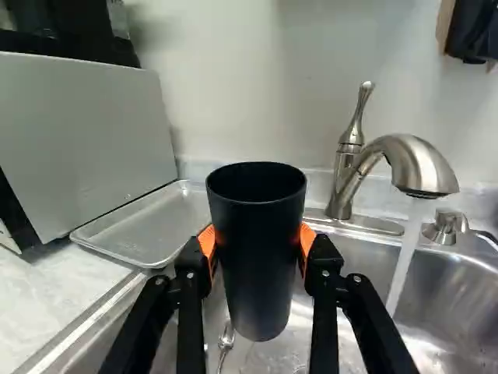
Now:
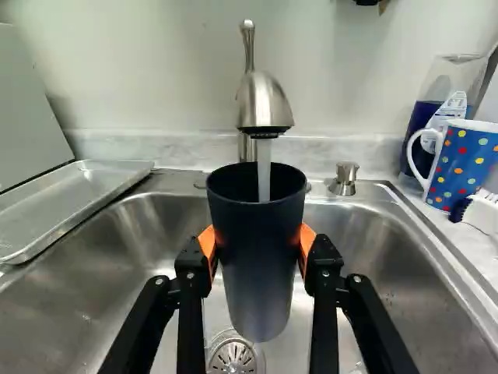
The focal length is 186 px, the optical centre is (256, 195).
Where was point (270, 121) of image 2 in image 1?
[437, 187]
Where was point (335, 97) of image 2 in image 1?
[432, 143]
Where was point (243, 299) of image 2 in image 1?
moved
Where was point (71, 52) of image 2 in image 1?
[193, 95]
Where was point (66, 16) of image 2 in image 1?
[195, 67]
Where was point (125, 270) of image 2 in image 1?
[215, 283]
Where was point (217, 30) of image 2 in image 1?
[321, 83]
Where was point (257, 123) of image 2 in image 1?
[423, 186]
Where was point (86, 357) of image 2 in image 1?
hidden
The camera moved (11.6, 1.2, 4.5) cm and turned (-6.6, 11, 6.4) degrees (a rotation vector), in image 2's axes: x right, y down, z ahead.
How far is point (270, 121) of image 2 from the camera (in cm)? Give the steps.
Match in image 1: (437, 187)
Lens distortion: small
With the camera's turn undone = (437, 187) rotated by (6.6, -11, -6.4) degrees = (377, 152)
Parallax in x = 377 - 270 = 107 px
Pixels from centre = 377 - 256 = 121 px
Depth = (focal length * move right - pixels from centre * move ahead) / parallax = (186 * 11.6 - 121 * 4.5) / 107 = (2157.6 - 544.5) / 107 = 1613.1 / 107 = 15.1 cm
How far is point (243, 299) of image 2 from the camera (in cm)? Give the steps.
Match in image 1: it moved, so can't triangulate
Depth by eye ~ 15.3 cm
